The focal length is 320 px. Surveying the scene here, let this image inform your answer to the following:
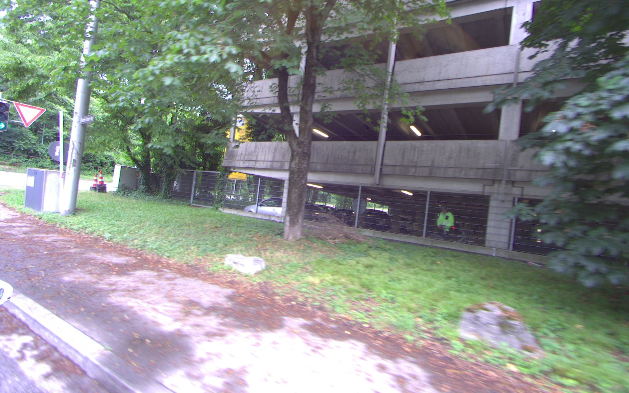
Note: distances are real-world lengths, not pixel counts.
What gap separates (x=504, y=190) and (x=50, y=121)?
1845 inches

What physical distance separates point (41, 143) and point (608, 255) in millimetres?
43755

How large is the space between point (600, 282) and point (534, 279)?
2712 millimetres

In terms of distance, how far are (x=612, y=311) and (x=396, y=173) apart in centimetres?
729

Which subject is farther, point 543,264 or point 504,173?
point 504,173

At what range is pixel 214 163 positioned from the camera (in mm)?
23804

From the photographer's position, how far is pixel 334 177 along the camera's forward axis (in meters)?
12.9

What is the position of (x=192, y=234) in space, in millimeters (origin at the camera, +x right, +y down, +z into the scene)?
(-3209, 737, 8382)

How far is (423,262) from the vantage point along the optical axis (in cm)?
687

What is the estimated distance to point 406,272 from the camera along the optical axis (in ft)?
19.3

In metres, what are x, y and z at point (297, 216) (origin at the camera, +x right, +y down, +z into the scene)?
(-0.45, 0.27, 8.00)

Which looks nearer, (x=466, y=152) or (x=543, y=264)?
(x=543, y=264)

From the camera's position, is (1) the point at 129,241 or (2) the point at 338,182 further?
(2) the point at 338,182

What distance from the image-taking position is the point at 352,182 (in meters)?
12.4

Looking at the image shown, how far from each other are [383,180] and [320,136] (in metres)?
8.30

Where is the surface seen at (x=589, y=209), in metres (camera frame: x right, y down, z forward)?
(3.77, 0.05, 4.45)

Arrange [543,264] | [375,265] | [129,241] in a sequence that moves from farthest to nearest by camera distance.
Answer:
[543,264]
[129,241]
[375,265]

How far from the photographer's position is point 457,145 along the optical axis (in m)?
10.5

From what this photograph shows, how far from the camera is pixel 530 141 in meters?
5.27

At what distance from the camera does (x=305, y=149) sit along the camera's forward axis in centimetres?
803

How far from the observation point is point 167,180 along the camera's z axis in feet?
59.7

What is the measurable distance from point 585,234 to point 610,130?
1.57 meters

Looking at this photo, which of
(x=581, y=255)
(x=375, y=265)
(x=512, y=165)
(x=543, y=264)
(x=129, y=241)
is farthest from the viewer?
(x=512, y=165)
